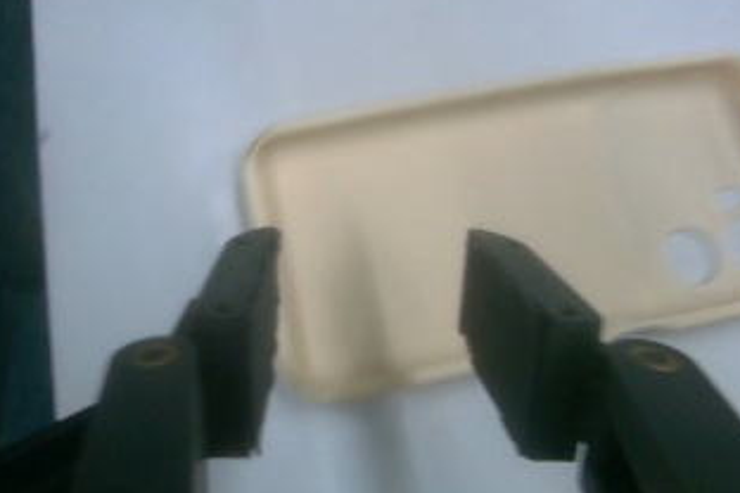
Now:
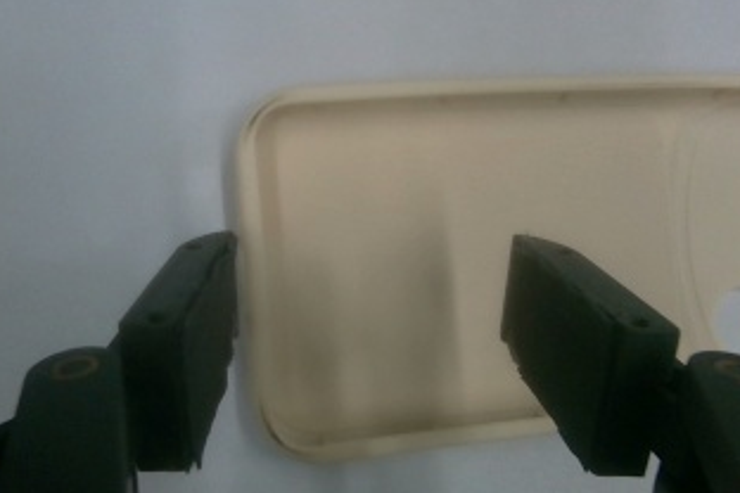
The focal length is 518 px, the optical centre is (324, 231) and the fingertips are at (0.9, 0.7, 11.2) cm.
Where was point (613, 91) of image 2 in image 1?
[530, 93]
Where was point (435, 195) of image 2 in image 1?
[402, 195]
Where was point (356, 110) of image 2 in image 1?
[331, 134]
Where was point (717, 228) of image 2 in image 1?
[645, 185]
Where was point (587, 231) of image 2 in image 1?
[532, 205]
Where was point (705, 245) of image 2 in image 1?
[638, 200]
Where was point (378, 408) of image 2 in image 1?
[378, 360]
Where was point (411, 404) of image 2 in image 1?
[406, 354]
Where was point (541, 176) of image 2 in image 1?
[485, 168]
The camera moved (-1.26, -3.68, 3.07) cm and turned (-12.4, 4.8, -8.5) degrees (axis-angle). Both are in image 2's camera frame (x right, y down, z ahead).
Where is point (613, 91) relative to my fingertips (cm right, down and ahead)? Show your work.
In image 1: (530, 93)
Lens distortion: small
Without the rotation = (530, 93) rotated by (12.4, -4.8, 8.5) degrees = (522, 2)
Shift in x = 522 - 613 = -91 px
Pixels from centre = 522 - 324 = 198 px
Depth = (focal length * move right - pixels from centre * move ahead) / shift = (518 * (-1.26) - 198 * 3.07) / (-91) = (-652.68 - 607.86) / (-91) = -1260.54 / (-91) = 13.9 cm
Right of the camera = (x - centre x) * depth / focal length = (613 - 324) * 13.9 / 518 = 7.8 cm
Down from the camera = (y - centre y) * depth / focal length = (91 - 231) * 13.9 / 518 = -3.8 cm
Offset = (right, down, depth) - fingertips = (7.8, -3.8, 13.9) - (0.9, 0.7, 11.2) = (6.9, -4.5, 2.7) cm
Would closing now pinch that exact spot? no
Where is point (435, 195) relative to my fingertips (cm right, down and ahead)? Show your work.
In image 1: (402, 195)
Lens distortion: small
Without the rotation = (402, 195) rotated by (12.4, -4.8, 8.5) degrees = (373, 89)
Shift in y = 89 - 195 = -106 px
Pixels from centre = 89 - 231 = -142 px
Depth = (focal length * move down - pixels from centre * move ahead) / shift = (518 * (-3.68) - (-142) * 3.07) / (-106) = (-1906.24 - (-435.94)) / (-106) = -1470.3 / (-106) = 13.9 cm
Right of the camera = (x - centre x) * depth / focal length = (435 - 324) * 13.9 / 518 = 3.0 cm
Down from the camera = (y - centre y) * depth / focal length = (195 - 231) * 13.9 / 518 = -1.0 cm
Offset = (right, down, depth) - fingertips = (3.0, -1.0, 13.9) - (0.9, 0.7, 11.2) = (2.1, -1.7, 2.7) cm
Would closing now pinch that exact spot? no
